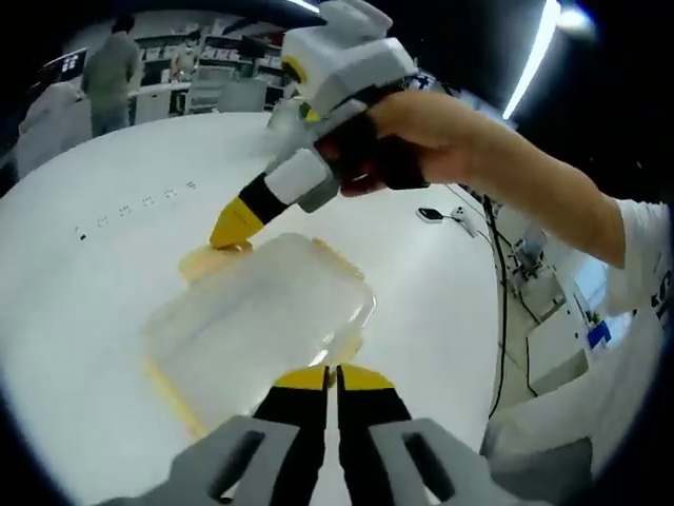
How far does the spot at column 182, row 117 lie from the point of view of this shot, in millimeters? 533
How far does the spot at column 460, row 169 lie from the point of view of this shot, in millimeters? 111
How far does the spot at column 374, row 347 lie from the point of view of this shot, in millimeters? 232
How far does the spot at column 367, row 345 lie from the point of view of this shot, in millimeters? 231
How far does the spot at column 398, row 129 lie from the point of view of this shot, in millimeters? 99
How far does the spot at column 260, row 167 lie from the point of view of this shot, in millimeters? 423
